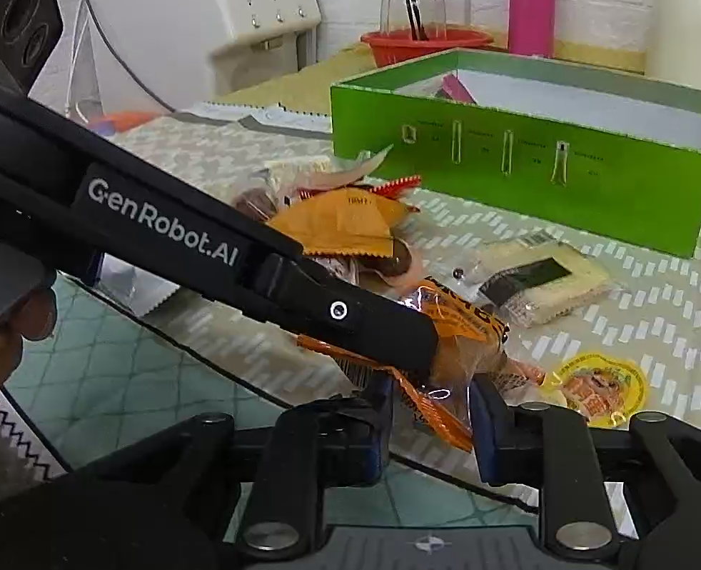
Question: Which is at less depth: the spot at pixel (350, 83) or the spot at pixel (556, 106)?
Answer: Going with the spot at pixel (350, 83).

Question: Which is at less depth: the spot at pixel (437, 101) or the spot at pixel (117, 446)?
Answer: Going with the spot at pixel (117, 446).

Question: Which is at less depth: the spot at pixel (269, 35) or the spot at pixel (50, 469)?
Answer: Going with the spot at pixel (50, 469).

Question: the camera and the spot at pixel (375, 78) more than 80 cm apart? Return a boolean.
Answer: false

